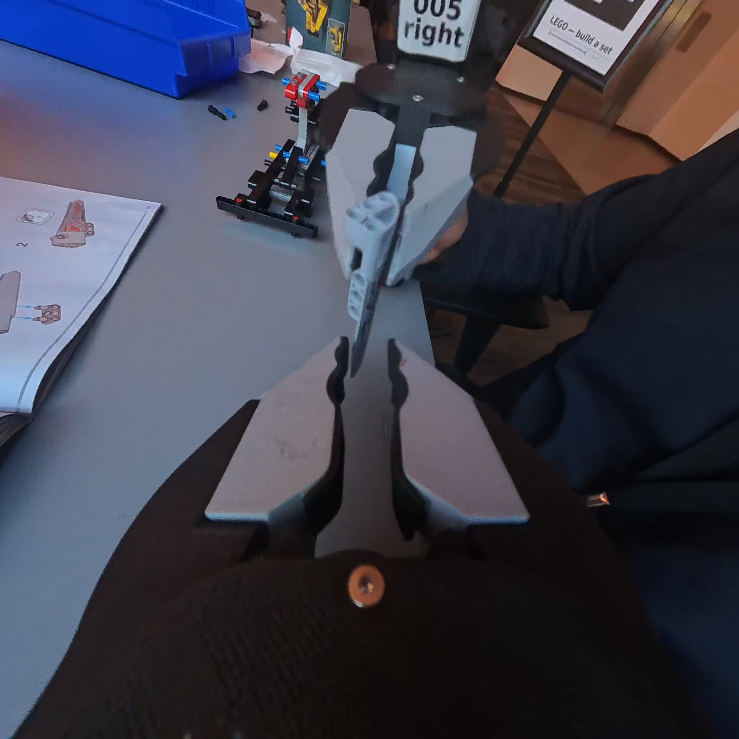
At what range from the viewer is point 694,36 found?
406.4 centimetres

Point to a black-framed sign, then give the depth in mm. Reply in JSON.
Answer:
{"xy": [580, 36], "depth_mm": 678}

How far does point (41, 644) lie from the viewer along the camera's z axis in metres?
0.111

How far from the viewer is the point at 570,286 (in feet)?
1.143

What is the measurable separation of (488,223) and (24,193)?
0.392 metres

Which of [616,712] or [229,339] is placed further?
[229,339]

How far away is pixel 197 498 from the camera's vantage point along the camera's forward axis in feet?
0.220

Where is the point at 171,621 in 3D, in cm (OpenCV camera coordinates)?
(-2.9, 3.7, 4.6)

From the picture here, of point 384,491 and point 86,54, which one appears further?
point 86,54

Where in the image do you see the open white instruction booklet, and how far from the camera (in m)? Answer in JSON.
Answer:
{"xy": [72, 256], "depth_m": 0.208}

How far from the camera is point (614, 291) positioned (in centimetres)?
25.6

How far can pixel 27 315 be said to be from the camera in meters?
0.175

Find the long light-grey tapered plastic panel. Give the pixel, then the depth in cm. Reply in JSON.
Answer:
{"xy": [366, 256], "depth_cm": 10.2}

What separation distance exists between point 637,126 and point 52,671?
23.938 ft

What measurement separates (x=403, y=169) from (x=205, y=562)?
0.641 ft

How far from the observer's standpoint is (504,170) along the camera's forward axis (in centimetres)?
275.0

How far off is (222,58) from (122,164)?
271mm

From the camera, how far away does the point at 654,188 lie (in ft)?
0.894

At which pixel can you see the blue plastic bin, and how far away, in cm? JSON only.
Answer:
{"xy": [140, 36], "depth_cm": 33.5}

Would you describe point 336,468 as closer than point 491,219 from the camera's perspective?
Yes

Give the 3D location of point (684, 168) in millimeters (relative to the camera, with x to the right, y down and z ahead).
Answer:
(260, -165, 256)

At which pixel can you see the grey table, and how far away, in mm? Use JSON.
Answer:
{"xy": [200, 320], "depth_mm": 206}
